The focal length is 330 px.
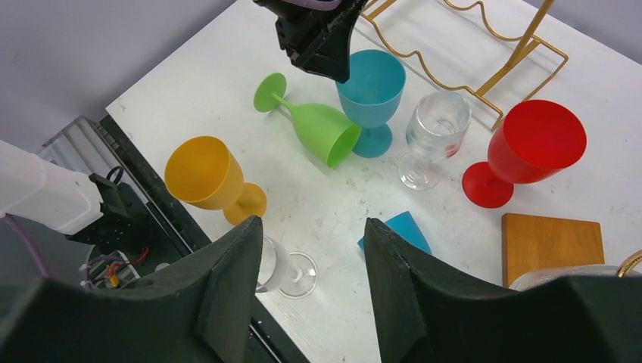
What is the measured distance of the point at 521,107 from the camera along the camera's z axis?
0.360 meters

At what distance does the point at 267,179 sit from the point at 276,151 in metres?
0.052

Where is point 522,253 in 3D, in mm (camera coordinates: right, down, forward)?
(278, 99, 443)

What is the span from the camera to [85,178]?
1.364ft

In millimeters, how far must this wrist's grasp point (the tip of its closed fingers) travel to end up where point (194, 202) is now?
269

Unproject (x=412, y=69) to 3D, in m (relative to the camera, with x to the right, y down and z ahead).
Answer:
(0.169, -0.200, 0.585)

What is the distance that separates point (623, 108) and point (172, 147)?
2.468 feet

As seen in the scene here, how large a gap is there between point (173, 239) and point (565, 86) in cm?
69.4

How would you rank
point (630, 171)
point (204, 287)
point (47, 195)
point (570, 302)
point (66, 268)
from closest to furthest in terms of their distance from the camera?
point (570, 302) → point (204, 287) → point (47, 195) → point (630, 171) → point (66, 268)

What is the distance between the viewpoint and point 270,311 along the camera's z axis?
483 millimetres

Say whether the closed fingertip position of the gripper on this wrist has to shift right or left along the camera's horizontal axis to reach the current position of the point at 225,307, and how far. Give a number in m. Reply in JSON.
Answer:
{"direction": "left", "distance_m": 0.022}

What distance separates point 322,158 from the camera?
50.3cm

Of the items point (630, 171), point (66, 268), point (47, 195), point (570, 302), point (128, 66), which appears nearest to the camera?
point (570, 302)

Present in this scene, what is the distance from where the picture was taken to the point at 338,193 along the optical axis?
20.81 inches

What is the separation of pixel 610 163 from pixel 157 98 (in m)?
0.781

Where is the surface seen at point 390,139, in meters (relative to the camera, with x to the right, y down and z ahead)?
(0.119, -0.069, 0.544)

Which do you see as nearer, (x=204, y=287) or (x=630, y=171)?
(x=204, y=287)

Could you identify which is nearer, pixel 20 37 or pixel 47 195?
pixel 47 195

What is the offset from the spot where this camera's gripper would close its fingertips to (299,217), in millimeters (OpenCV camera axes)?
(-27, 40, 375)

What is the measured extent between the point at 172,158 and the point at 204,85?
0.290 meters

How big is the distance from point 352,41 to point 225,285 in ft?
2.024

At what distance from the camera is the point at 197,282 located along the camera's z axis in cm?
7.3

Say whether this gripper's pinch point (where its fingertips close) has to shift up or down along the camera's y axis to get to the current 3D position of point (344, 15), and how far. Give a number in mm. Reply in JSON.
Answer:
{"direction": "up", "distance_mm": 172}

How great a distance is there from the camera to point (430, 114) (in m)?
0.373

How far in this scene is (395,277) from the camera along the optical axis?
0.088 meters

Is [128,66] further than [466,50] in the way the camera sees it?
Yes

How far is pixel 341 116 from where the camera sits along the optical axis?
1.591 ft
